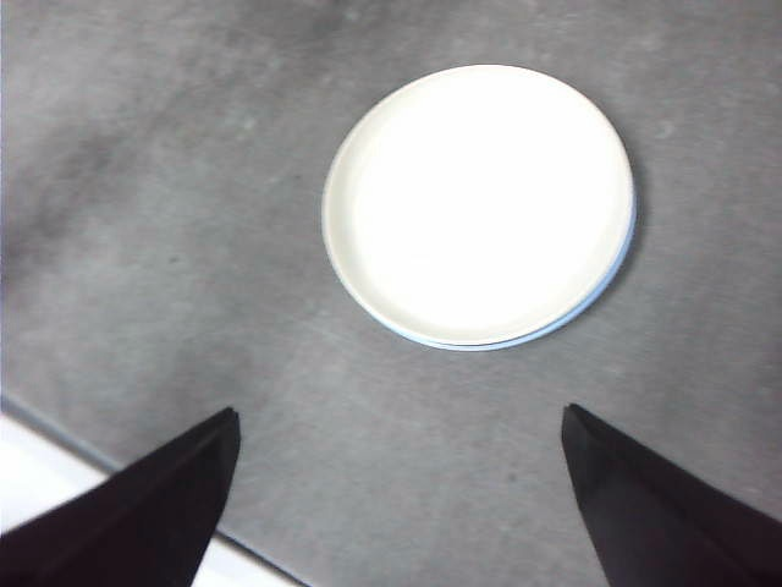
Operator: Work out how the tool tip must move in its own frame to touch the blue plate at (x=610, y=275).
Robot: The TCP reaches the blue plate at (x=610, y=275) after a tool-frame translation of 129 mm to the right, 42 mm down and 217 mm forward.
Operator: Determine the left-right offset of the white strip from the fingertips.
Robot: 257 mm to the left to line up with the white strip.
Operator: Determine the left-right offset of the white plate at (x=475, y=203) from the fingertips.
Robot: 54 mm to the right to line up with the white plate at (x=475, y=203).
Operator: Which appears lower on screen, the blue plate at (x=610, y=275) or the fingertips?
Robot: In the image, the fingertips appear lower than the blue plate at (x=610, y=275).
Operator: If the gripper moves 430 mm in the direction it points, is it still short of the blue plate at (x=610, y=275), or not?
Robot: no
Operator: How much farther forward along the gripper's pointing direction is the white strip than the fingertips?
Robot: About 218 mm along the axis.
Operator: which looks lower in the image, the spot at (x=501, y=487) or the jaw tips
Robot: The spot at (x=501, y=487) is lower in the image.
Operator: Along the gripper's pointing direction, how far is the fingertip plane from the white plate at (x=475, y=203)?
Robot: Something like 290 mm.
